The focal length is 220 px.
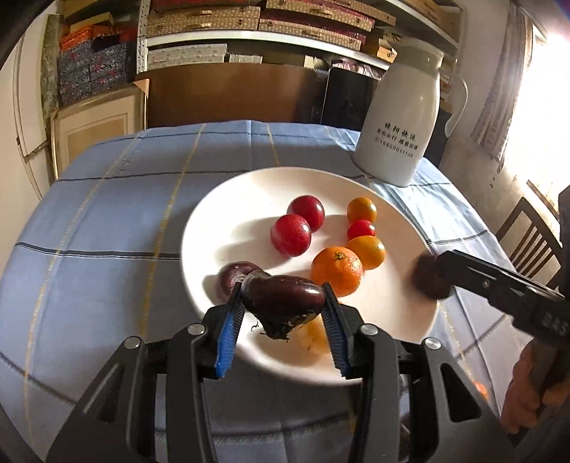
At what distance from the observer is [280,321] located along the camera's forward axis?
9.7 cm

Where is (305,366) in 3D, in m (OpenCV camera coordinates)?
(0.015, 0.087, 0.125)

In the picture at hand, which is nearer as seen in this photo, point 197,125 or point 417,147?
point 417,147

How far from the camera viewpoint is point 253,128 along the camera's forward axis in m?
0.467

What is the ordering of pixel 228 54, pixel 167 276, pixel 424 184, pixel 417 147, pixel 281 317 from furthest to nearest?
pixel 228 54 > pixel 424 184 > pixel 417 147 > pixel 167 276 > pixel 281 317

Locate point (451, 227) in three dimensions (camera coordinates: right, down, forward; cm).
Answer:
(31.5, -1.4, 32.0)

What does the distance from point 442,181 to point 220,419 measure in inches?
23.87

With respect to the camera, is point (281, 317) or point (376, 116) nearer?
point (281, 317)

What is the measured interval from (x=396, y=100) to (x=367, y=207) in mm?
229

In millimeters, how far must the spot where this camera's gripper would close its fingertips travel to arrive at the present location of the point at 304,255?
93

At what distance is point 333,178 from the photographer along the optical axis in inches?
11.34

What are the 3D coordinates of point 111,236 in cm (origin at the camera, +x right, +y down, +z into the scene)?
(-20.3, 0.2, 20.3)

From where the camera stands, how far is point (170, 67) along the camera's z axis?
2.289 feet

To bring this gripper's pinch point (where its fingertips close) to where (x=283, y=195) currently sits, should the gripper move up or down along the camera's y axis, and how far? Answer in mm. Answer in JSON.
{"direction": "up", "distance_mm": 84}

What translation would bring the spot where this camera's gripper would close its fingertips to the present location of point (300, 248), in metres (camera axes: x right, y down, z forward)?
(0.016, -0.023, 0.067)

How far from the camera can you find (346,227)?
260 mm

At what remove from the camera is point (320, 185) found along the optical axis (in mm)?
288

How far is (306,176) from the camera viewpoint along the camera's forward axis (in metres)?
0.286

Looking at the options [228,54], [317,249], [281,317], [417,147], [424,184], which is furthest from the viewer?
[228,54]

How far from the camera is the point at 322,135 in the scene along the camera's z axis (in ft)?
1.617

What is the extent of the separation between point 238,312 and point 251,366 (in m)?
0.077

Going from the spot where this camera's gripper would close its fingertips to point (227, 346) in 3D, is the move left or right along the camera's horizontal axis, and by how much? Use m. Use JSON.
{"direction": "left", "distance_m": 0.021}

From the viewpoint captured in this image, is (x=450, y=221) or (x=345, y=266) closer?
(x=345, y=266)

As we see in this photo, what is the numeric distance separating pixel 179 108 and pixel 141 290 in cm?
99.8

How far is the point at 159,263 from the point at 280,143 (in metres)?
0.341

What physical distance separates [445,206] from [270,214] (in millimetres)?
377

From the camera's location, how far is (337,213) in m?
0.275
